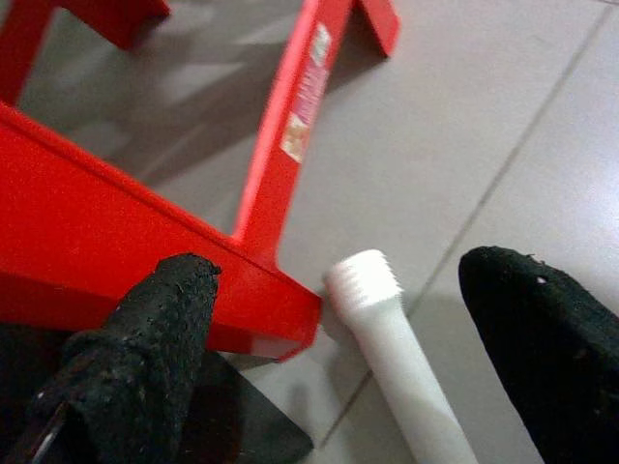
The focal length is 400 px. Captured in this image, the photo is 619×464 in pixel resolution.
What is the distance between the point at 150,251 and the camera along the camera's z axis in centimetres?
16.7

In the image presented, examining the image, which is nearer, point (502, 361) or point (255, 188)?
point (502, 361)

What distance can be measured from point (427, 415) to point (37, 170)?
291mm

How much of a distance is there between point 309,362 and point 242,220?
185 millimetres

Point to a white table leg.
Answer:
[386,358]

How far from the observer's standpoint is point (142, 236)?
0.534 feet

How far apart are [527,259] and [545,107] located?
1.033ft

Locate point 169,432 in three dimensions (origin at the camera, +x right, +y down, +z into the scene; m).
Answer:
(-0.026, 0.035, 0.070)

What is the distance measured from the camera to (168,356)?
0.223 ft

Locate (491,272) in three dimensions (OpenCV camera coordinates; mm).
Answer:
(39, 8, 87)

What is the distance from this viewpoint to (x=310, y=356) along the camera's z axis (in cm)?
37.4

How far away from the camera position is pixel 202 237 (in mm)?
198

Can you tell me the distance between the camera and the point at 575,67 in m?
0.33

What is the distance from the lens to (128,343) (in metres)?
0.06

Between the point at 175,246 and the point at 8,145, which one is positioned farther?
the point at 175,246

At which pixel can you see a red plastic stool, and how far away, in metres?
(272,194), 0.268 metres

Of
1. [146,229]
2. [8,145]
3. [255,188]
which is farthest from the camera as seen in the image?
[255,188]

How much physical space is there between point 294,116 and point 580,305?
0.793 feet

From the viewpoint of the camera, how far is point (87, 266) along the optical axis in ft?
0.47
